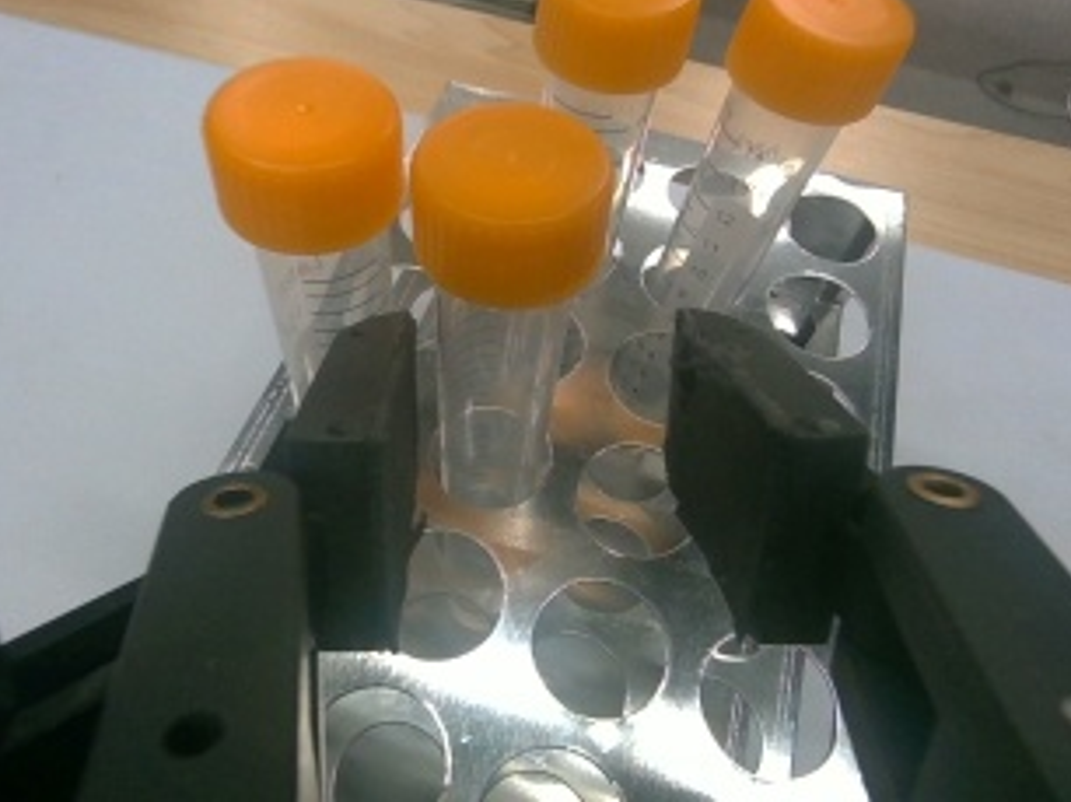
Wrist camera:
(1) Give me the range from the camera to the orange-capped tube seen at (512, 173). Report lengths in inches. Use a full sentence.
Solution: The distance from the camera to the orange-capped tube seen at (512, 173) is 3.0 in.
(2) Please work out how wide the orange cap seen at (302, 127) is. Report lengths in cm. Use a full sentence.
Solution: A gripper closing on the orange cap seen at (302, 127) needs an opening of about 1.9 cm.
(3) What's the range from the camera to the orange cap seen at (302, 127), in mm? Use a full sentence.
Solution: The orange cap seen at (302, 127) appears at a camera distance of 77 mm.
